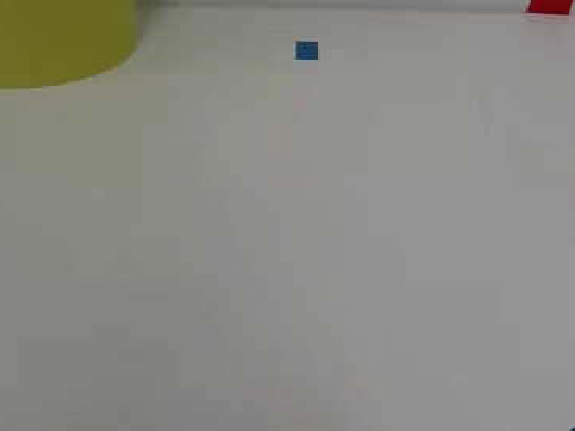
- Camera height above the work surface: 0.200 meters
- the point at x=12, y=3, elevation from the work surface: 0.061 meters
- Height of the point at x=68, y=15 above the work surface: 0.048 meters
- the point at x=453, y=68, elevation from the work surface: 0.000 meters
